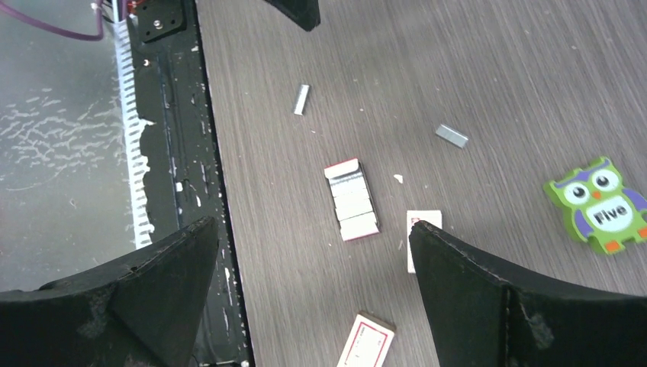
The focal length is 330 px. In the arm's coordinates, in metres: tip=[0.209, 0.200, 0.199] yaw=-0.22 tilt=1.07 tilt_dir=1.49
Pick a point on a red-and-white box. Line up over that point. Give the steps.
Red-and-white box: pixel (371, 336)
Going straight down, the gripper lands at: (360, 238)
Error right in the picture ≈ 0.009 m
Error up in the picture ≈ -0.088 m
Picture right, in the arm's axes = (cos(yaw), sin(yaw)) = (cos(-0.22), sin(-0.22)) = (0.976, -0.218)
Picture up, in the arm's axes = (-sin(yaw), cos(yaw)) = (0.218, 0.976)
Move = error right × picture right + error up × picture up = 0.009 × (0.976, -0.218) + (-0.088) × (0.218, 0.976) = (-0.010, -0.088) m
Goal = tip + move = (0.209, 0.200) + (-0.010, -0.088) = (0.199, 0.112) m
Distance to move = √((-0.010)² + (-0.088)²) = 0.089 m
Lined up before the move (within 0.02 m)? 0.089 ≥ 0.02, so no
